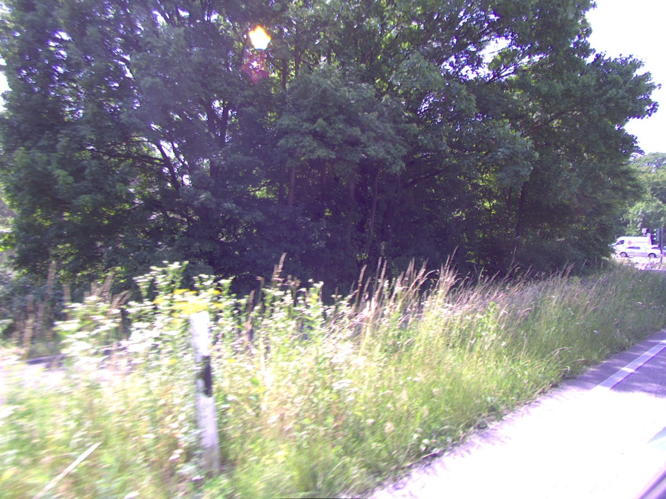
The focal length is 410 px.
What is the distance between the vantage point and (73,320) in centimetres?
748

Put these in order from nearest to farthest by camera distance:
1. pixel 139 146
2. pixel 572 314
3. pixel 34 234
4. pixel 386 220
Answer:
pixel 572 314 → pixel 34 234 → pixel 139 146 → pixel 386 220

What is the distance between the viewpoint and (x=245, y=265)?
10.6 meters

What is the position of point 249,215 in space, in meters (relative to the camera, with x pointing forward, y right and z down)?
(9.00, -1.84, -0.72)

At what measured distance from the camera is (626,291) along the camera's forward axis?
8543 mm

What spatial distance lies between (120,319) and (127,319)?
14cm

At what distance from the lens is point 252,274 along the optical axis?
11386mm

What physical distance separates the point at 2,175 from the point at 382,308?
8929mm

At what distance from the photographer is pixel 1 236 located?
9235 mm

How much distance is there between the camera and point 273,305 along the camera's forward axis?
10606 mm

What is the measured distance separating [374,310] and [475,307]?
14.9 ft

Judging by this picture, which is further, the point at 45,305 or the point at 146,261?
the point at 146,261

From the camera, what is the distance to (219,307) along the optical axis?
9.88m

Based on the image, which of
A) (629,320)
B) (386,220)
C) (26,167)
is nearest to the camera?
(629,320)

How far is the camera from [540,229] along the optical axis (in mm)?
23192

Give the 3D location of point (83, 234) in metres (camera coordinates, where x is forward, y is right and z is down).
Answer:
(9.02, -5.55, -0.32)

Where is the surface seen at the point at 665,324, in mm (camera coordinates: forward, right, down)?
(7713, 6048, 1307)

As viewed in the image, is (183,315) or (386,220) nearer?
(183,315)

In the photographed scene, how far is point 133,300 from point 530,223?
20032 millimetres

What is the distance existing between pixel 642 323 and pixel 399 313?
4.65 metres

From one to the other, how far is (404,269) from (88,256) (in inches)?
368

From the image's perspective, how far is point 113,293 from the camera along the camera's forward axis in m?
8.61

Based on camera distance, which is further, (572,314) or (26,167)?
(26,167)
